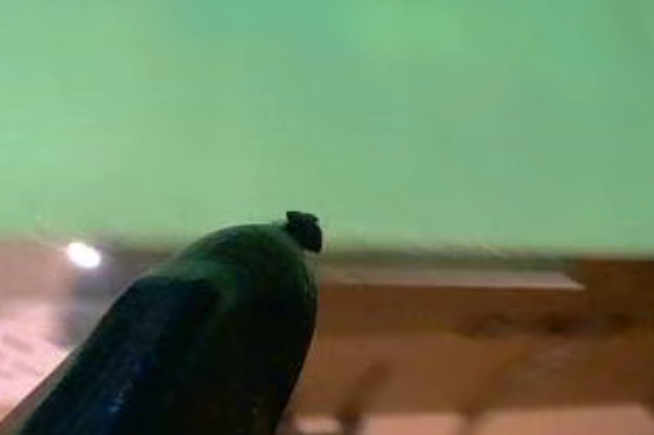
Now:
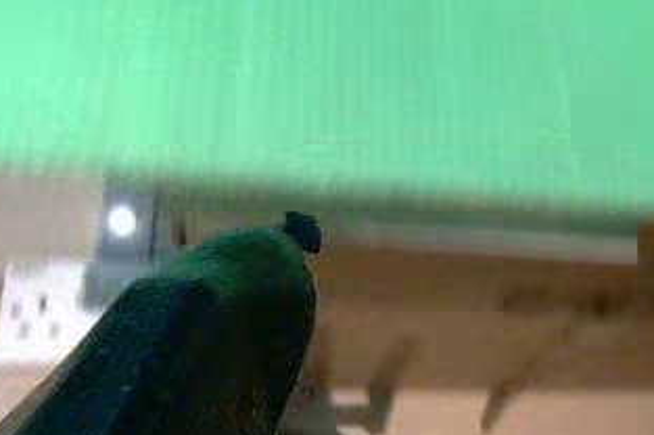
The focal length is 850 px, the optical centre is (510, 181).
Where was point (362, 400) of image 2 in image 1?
[331, 428]
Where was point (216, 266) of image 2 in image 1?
on the gripper
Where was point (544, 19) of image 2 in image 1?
[482, 78]
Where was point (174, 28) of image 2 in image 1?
[173, 98]
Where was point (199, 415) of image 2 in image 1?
on the gripper
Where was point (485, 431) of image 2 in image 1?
out of view
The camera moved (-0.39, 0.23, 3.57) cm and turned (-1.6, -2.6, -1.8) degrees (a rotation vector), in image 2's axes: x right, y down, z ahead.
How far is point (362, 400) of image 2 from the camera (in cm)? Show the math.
Same point in image 1: (331, 428)
Lens distortion: small
With the camera's turn undone = (331, 428) rotated by (1.6, 2.6, 1.8) degrees = (365, 395)
Disparity in y = 395 − 400 = -5 px, too small to triangulate
Depth by eye ≈ 72.2 cm
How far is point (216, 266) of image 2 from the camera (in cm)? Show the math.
Same point in image 1: it moves with the camera, so can't triangulate
Depth by eye ≈ 8.2 cm
